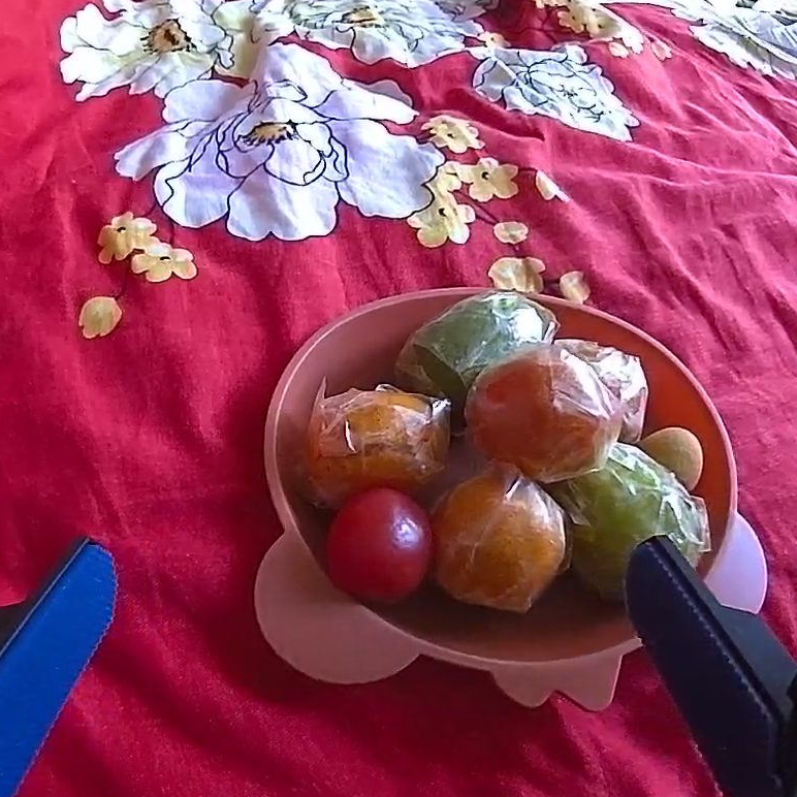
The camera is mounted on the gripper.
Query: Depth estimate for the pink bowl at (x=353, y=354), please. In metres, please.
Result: 0.213
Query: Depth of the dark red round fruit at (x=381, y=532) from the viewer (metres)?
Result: 0.159
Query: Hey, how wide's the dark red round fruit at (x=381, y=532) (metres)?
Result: 0.028
